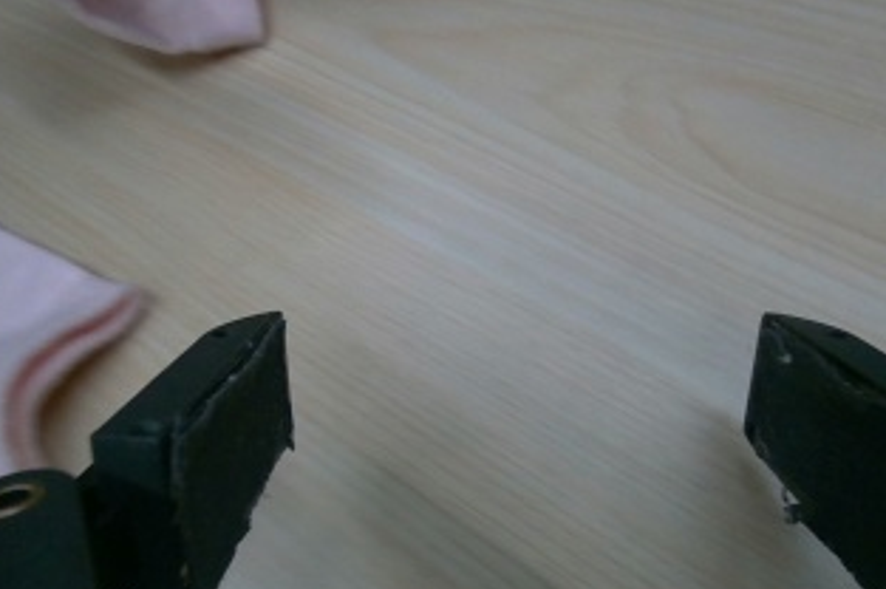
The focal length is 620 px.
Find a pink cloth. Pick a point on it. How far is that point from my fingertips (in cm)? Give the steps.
Where the fingertips would meet: at (514, 344), depth ≈ 11.2 cm
Pink cloth: at (174, 9), depth ≈ 19.6 cm
Forward = object depth − fingertip depth = 19.6 − 11.2 = 8.4 cm
Right of the fingertips ≈ -10.3 cm
Down from the fingertips ≈ -10.2 cm
Distance = √(forward² + right² + down²) = √(8.4² + (-10.3)² + (-10.2)²) = 16.8 cm
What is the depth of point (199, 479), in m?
0.066
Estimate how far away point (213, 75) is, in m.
0.182
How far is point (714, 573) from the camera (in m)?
0.100
